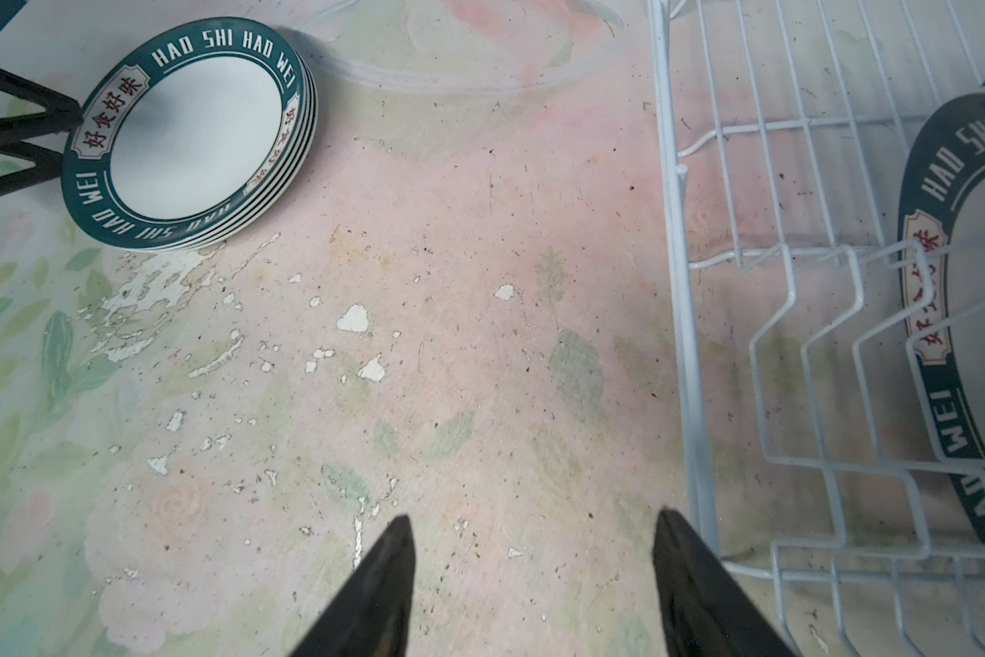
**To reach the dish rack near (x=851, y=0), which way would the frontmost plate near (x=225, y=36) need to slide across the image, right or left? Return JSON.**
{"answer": "right"}

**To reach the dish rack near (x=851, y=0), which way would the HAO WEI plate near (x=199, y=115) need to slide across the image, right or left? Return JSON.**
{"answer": "right"}

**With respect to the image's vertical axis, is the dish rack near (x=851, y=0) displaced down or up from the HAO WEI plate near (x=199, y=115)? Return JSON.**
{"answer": "up"}

